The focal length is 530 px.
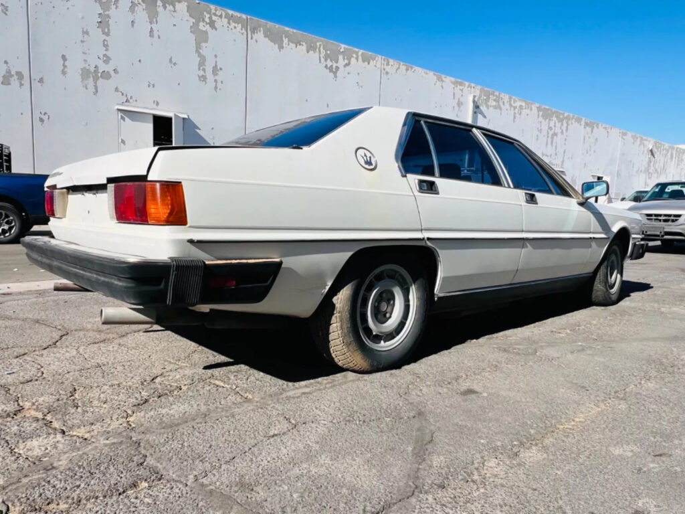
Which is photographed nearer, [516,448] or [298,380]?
[516,448]

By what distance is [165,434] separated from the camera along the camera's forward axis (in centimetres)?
227

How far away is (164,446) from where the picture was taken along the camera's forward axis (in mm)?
2174

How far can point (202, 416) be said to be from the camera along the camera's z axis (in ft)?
8.08

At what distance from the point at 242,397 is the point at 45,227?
12230 mm

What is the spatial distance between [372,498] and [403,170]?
1.86 metres

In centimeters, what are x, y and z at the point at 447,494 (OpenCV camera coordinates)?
(38, 87, 194)

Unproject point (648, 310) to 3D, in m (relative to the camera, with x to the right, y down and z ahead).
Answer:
(3.15, 0.55, 5.42)

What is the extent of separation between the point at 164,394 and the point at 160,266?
86 cm

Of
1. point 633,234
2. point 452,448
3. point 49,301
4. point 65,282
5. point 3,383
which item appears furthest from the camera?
point 633,234

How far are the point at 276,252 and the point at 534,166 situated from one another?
282 cm

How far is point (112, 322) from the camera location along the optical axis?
2.69m

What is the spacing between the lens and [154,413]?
2479 millimetres

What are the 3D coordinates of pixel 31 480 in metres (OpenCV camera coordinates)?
(-1.11, 0.80, 1.89)

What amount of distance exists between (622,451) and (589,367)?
1221mm

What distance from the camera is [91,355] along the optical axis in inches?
128

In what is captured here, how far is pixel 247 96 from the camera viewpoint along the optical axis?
1377 cm

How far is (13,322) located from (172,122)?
381 inches

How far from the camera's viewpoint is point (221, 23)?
13047 mm

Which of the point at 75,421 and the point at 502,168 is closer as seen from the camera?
the point at 75,421

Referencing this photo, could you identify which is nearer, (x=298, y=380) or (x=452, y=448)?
(x=452, y=448)

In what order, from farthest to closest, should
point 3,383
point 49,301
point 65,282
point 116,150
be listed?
1. point 116,150
2. point 49,301
3. point 65,282
4. point 3,383

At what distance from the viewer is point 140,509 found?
1.75m
